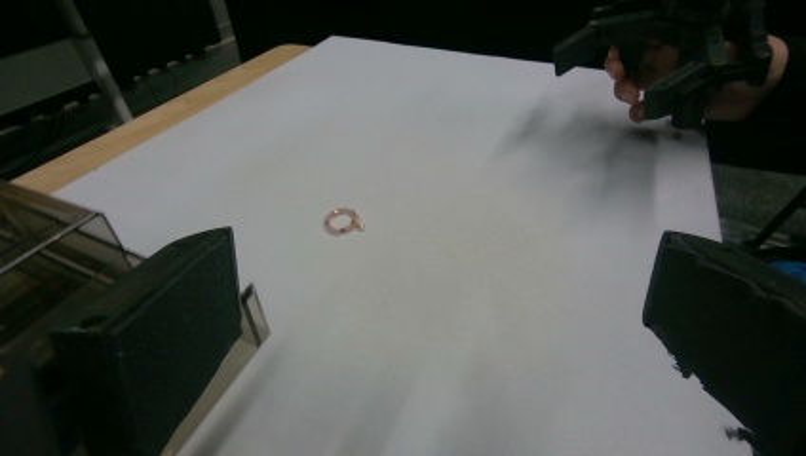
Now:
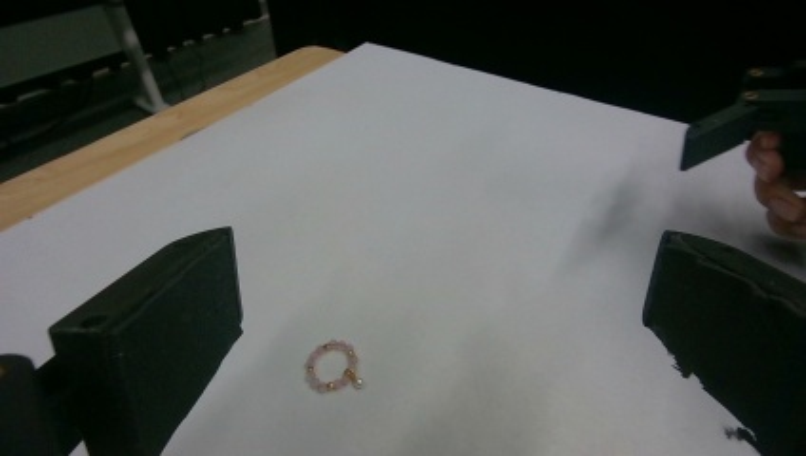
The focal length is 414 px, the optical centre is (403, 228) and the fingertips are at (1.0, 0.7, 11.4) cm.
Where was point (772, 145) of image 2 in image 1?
[615, 55]
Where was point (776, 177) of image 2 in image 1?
[622, 78]
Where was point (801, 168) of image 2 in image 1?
[634, 69]
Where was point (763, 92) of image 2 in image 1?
[601, 19]
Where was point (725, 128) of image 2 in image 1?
[577, 44]
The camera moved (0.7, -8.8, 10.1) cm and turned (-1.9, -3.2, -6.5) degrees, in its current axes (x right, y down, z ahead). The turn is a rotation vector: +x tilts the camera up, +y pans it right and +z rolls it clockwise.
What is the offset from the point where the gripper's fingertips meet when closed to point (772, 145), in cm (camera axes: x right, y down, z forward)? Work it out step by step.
Match in image 1: (615, 55)
Lens distortion: small
Without the rotation = (615, 55) rotated by (1.9, 3.2, 6.5) degrees = (668, 61)
Disparity in x = 668 - 772 = -104 px
Pixels from centre = 668 - 403 = 265 px
Depth = (focal length · move right - pixels from centre · move ahead) / disparity = (414 · 0.7 - 265 · 10.1) / (-104) = (289.8 - 2676.5) / (-104) = -2386.7 / (-104) = 22.9 cm
Right of the camera ≈ 20.7 cm
Down from the camera ≈ -4.7 cm
Offset = (right, down, depth) - fingertips = (20.7, -4.7, 22.9) - (1.0, 0.7, 11.4) = (19.7, -5.4, 11.5) cm
If I closed now, would that point be between the fingertips? no
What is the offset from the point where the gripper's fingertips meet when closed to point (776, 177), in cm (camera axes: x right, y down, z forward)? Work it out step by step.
Match in image 1: (622, 78)
Lens distortion: small
Without the rotation = (622, 78) rotated by (1.9, 3.2, 6.5) degrees = (673, 85)
Disparity in x = 673 - 776 = -103 px
Pixels from centre = 673 - 403 = 270 px
Depth = (focal length · move right - pixels from centre · move ahead) / disparity = (414 · 0.7 - 270 · 10.1) / (-103) = (289.8 - 2727) / (-103) = -2437.2 / (-103) = 23.7 cm
Right of the camera ≈ 21.6 cm
Down from the camera ≈ -2.9 cm
Offset = (right, down, depth) - fingertips = (21.6, -2.9, 23.7) - (1.0, 0.7, 11.4) = (20.6, -3.6, 12.3) cm
If I closed now, would that point be between the fingertips? no
